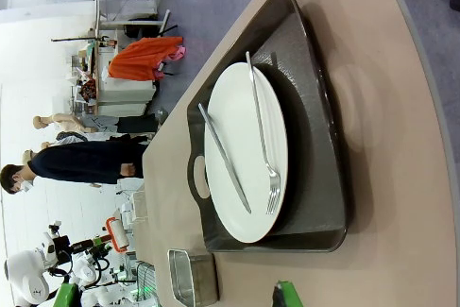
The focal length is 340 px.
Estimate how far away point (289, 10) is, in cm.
34.2
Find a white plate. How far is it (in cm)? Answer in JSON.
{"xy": [231, 109], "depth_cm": 51.1}
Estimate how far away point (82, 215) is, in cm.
447.9
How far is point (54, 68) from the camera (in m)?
4.217
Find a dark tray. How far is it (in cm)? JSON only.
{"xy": [311, 223], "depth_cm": 37.5}
